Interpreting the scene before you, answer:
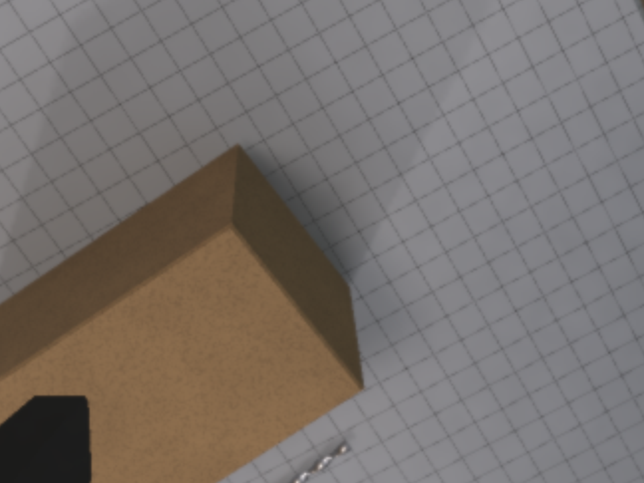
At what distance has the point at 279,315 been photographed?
0.279 m

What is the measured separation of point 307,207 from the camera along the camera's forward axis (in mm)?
333

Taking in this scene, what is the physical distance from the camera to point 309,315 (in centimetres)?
28.3

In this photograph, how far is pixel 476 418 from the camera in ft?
1.193

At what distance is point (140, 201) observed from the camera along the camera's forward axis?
0.330m

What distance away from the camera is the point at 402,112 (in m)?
0.323

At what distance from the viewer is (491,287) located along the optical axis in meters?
0.346

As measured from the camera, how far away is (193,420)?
0.290 meters

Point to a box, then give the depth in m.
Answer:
(169, 348), 0.281 m
